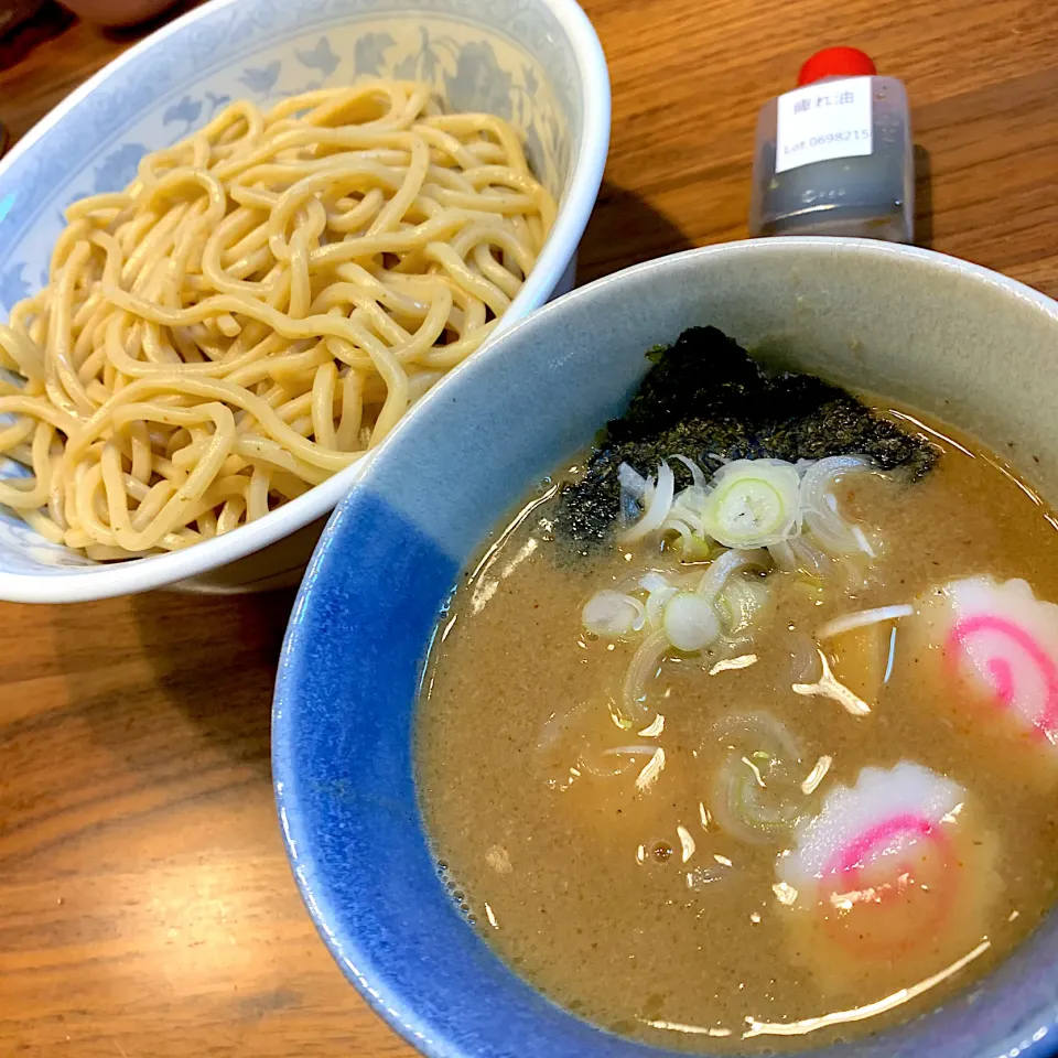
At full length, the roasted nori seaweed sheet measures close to 8.5 cm.
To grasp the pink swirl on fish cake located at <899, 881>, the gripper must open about 2.6 cm.
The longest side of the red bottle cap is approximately 2.1 cm.
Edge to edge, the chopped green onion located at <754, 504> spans 2.0 cm.
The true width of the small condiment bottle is 4.1 cm.
